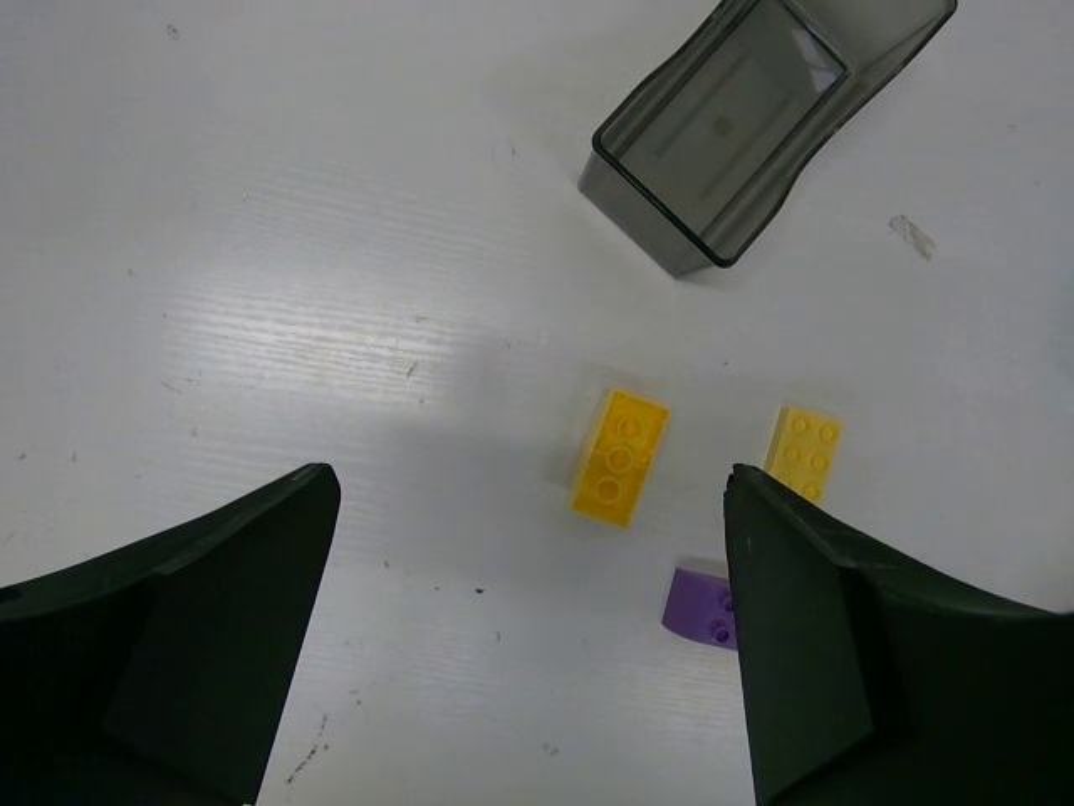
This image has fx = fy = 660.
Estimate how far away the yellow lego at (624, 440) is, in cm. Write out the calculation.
Physical size ≈ 6.3 cm
Opposite edges: (596, 520), (640, 396)
Size in pixels = √((640 - 596)² + (520 - 396)²) = 132 px
Distance = focal length × physical size / size in pixels = 660 × 6.3 / 132 = 31.5 cm
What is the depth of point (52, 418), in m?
0.31
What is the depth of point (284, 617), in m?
0.13
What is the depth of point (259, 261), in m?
0.32
